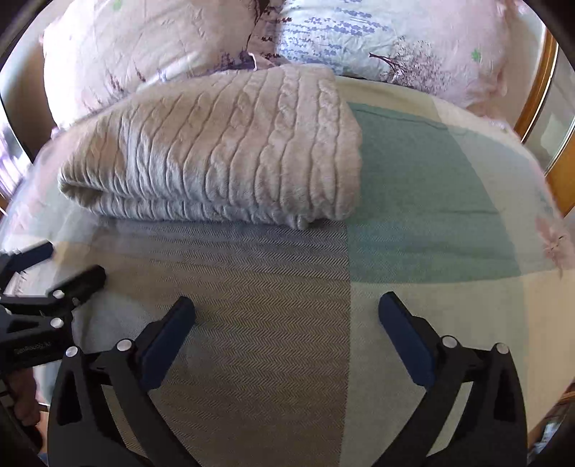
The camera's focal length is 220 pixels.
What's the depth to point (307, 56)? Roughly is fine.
28 cm
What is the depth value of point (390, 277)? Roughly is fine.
13 cm
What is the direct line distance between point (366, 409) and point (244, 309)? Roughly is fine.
9 cm
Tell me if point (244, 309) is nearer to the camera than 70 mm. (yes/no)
no
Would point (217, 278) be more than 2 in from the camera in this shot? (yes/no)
yes
